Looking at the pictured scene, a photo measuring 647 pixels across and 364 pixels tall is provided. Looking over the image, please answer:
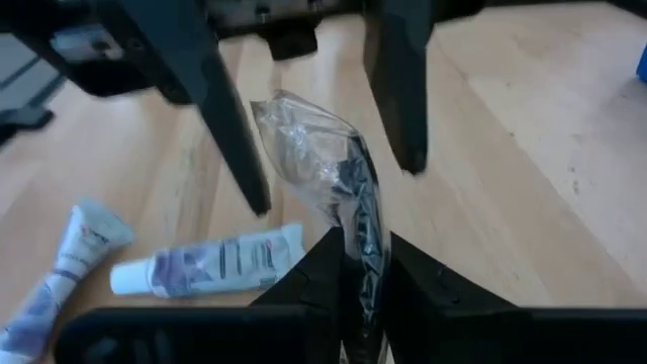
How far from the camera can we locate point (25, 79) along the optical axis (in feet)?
1.12

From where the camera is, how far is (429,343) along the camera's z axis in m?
0.06

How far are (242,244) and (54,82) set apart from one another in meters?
0.32

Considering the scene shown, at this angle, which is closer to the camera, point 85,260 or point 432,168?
point 85,260

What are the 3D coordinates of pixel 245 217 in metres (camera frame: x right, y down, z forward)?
(-0.052, 0.021, 0.212)

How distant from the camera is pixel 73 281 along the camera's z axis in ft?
0.53

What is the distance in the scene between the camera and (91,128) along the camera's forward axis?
284 millimetres

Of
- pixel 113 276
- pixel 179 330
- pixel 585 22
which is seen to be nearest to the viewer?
pixel 179 330

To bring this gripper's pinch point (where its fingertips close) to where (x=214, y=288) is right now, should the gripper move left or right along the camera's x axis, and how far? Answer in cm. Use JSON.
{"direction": "left", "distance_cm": 6.7}

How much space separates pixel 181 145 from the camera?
26.6 centimetres

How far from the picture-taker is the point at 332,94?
317 mm

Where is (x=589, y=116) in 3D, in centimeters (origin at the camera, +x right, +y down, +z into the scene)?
(23.0, -6.0, 28.6)

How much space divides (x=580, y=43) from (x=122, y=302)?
0.51 meters

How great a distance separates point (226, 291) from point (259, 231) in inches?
1.70

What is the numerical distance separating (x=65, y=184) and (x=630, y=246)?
37.4 centimetres

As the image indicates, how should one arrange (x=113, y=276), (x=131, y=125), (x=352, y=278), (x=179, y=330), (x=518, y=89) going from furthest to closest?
(x=518, y=89), (x=131, y=125), (x=113, y=276), (x=352, y=278), (x=179, y=330)

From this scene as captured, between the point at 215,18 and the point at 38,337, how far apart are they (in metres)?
0.16

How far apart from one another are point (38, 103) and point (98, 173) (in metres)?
0.14

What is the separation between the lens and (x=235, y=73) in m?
0.35

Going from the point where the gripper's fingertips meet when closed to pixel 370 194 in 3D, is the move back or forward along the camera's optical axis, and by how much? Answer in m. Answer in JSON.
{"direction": "back", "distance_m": 0.020}

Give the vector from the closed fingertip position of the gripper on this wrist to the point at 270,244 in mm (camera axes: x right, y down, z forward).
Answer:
(-41, 14, 73)

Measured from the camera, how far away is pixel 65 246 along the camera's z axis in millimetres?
168

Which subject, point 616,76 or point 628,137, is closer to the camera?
point 628,137

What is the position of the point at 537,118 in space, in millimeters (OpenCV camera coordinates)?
(183, -58, 285)

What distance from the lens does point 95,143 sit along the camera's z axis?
0.27 m

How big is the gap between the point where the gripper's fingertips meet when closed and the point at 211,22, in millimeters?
92

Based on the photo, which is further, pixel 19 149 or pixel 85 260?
pixel 19 149
